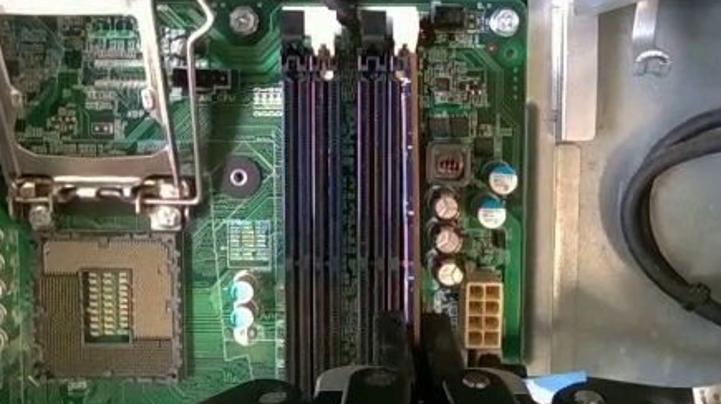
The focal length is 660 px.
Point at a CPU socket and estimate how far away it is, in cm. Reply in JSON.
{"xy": [105, 307], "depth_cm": 18.4}
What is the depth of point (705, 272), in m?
0.203
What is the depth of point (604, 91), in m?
0.198
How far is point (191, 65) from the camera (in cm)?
16.1
